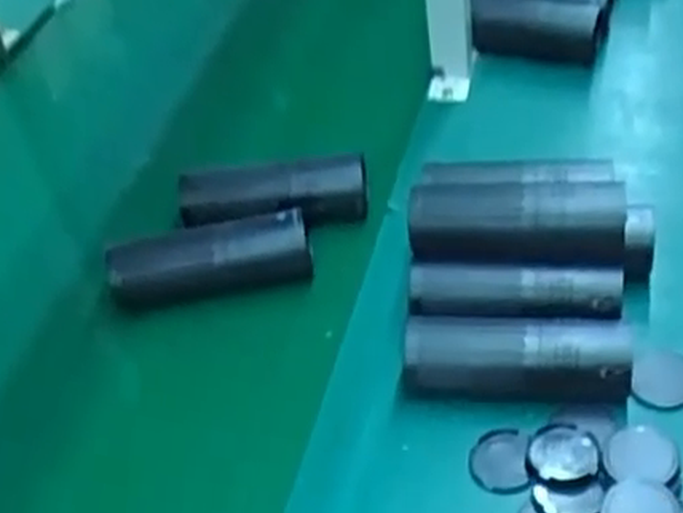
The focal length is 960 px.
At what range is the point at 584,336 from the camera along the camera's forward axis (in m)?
0.659

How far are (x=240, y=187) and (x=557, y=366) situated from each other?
33.6 cm

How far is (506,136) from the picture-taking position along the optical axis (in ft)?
3.366

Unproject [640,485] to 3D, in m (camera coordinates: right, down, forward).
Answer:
(0.198, 0.151, 0.611)

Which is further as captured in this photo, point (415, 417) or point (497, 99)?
point (497, 99)

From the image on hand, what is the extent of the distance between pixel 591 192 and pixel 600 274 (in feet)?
0.202

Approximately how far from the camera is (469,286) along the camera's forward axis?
0.725 m

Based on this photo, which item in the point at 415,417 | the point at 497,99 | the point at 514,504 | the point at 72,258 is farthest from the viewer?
the point at 72,258

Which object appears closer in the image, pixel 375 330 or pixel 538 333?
pixel 538 333

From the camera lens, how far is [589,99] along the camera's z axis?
39.58 inches

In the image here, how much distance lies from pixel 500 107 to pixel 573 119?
80 millimetres

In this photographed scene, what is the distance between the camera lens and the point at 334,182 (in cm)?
85.9

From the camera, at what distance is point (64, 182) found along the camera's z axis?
162.3cm

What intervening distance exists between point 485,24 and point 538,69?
0.075 m

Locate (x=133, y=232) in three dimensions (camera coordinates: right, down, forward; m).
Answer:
(-0.372, -0.041, 1.807)

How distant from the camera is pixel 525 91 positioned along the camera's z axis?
1.015m

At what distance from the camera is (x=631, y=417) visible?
0.645 m

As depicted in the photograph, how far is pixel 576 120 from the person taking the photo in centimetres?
100.0

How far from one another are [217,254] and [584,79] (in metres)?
0.456

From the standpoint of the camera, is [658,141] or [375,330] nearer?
[375,330]

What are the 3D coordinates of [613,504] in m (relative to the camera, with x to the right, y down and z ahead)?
(0.178, 0.162, 0.604)

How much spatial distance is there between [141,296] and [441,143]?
372mm

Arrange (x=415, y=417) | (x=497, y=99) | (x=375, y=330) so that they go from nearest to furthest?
(x=415, y=417) < (x=375, y=330) < (x=497, y=99)
